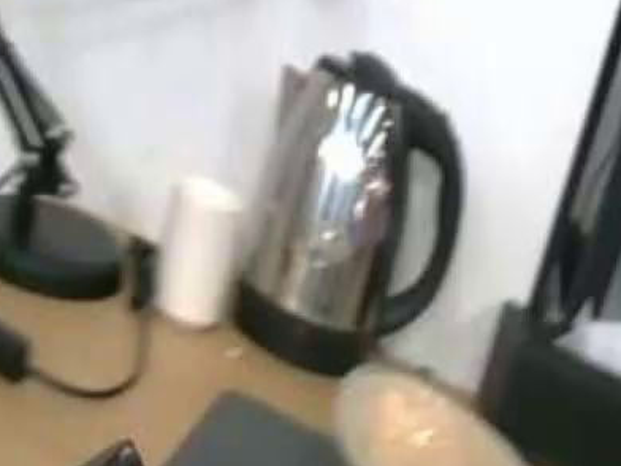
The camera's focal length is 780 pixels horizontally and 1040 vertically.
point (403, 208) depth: 77.5cm
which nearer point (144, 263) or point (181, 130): point (144, 263)
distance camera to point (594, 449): 74.2cm
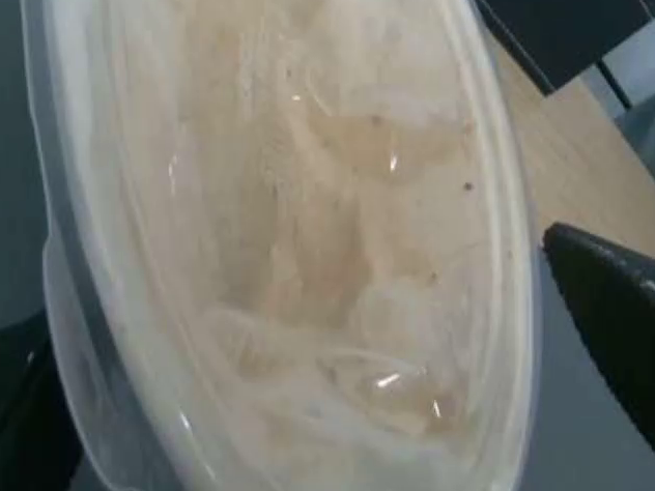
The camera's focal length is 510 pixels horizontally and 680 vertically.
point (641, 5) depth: 37.3cm
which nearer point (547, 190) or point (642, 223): point (547, 190)
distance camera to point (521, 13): 37.2cm
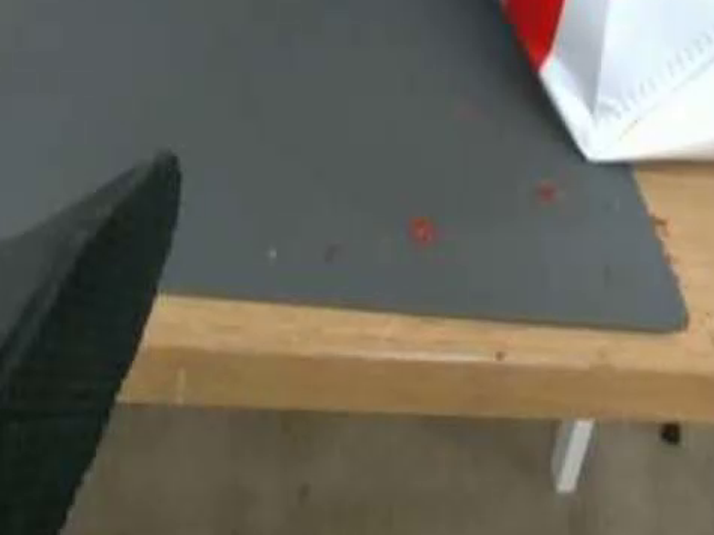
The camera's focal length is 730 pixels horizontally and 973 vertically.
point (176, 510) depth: 114.7cm
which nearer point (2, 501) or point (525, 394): point (2, 501)
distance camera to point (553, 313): 24.5cm
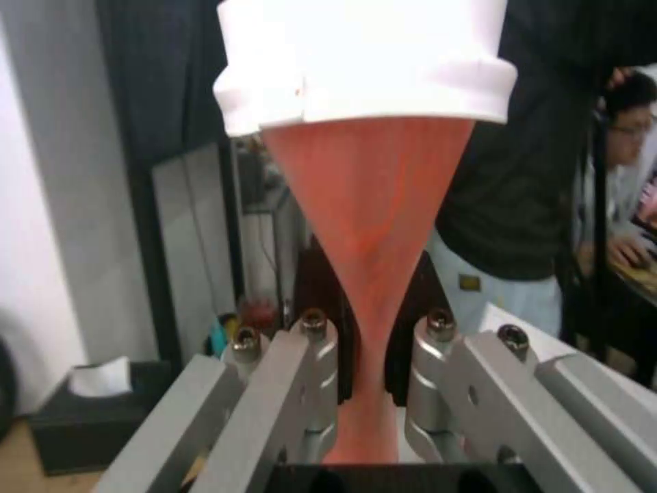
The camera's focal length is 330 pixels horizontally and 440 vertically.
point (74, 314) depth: 69.4cm
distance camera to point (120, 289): 82.0cm
